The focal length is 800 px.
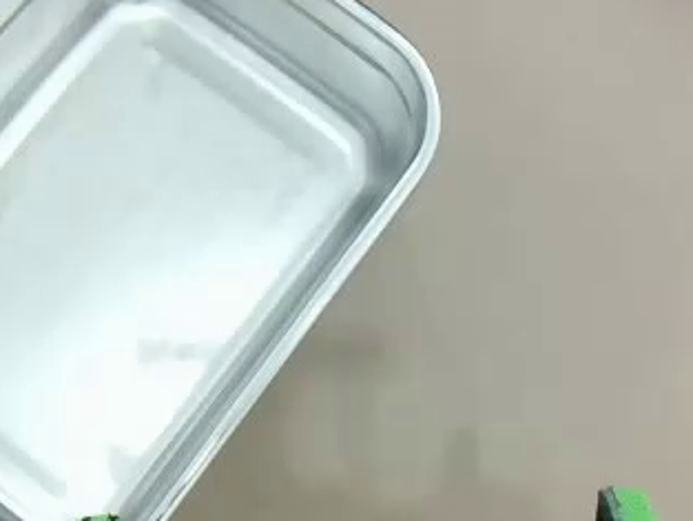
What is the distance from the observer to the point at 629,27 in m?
0.286

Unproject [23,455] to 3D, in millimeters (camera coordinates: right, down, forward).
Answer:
(-101, 59, 231)

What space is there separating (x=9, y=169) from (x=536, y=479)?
0.654ft

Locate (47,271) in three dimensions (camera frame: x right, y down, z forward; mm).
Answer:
(-94, 2, 243)

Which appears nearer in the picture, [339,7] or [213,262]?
[339,7]

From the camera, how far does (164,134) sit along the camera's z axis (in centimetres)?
25.5

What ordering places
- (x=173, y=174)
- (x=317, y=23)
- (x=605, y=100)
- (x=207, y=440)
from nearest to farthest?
(x=207, y=440), (x=317, y=23), (x=173, y=174), (x=605, y=100)

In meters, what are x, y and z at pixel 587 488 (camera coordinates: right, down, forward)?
(0.081, 0.075, 0.253)

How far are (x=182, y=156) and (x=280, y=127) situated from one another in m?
0.033

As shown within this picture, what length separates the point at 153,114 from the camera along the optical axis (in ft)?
0.840

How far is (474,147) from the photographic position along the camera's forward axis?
10.57 inches

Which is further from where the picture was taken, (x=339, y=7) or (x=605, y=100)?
(x=605, y=100)

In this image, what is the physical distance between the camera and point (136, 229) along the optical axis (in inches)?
9.79

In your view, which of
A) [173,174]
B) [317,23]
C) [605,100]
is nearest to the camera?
[317,23]

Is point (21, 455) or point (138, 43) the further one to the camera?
point (138, 43)

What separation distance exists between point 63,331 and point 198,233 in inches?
2.06

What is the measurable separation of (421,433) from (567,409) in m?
0.051

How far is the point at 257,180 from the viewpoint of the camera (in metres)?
0.256

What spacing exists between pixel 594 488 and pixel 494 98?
13.7 centimetres

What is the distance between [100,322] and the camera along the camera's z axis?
24.2 centimetres

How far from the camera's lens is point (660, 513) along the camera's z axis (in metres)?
0.255

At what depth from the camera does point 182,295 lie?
0.247m

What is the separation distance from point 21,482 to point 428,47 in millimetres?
196
